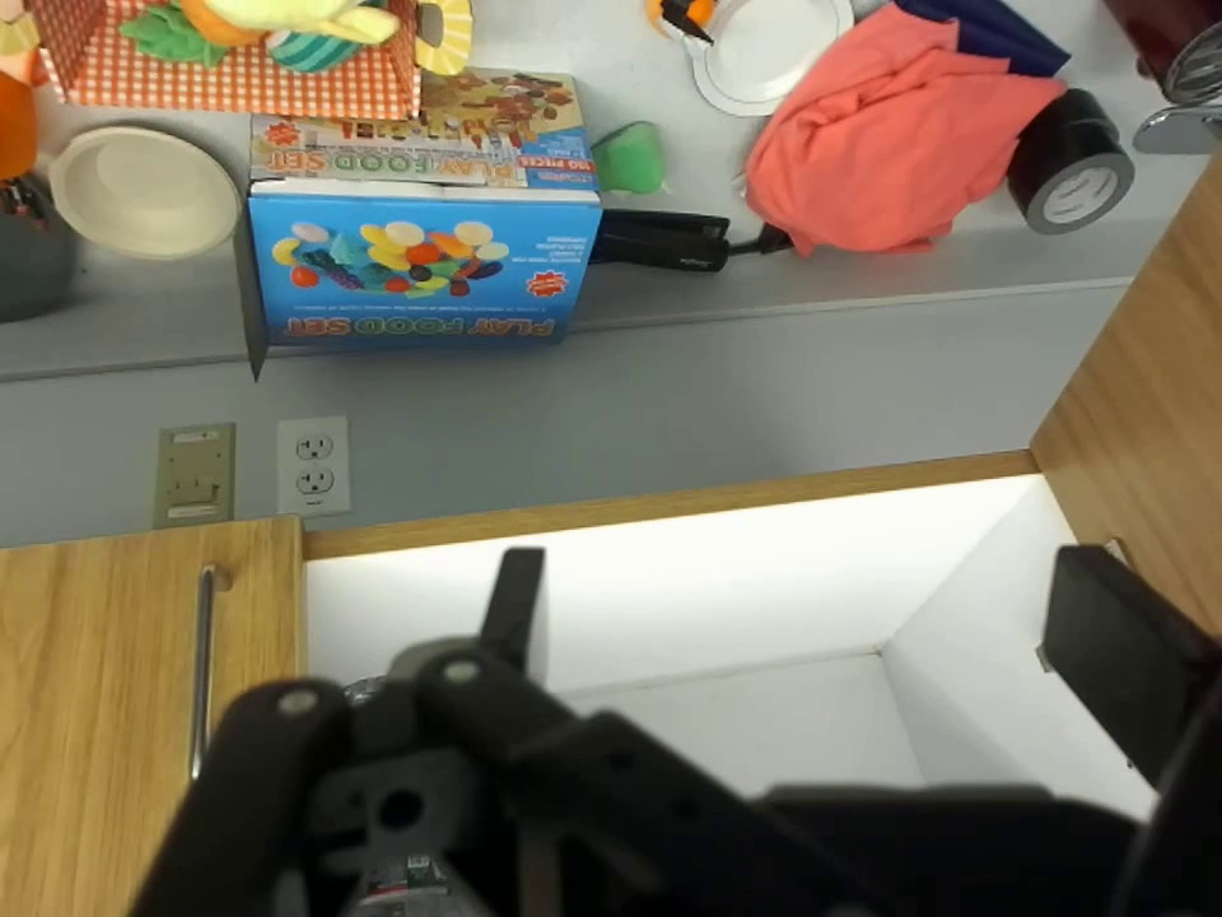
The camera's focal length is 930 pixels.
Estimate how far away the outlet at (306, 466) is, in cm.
87.7
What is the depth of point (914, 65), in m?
0.884
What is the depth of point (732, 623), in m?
0.696
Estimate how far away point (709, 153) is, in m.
0.970
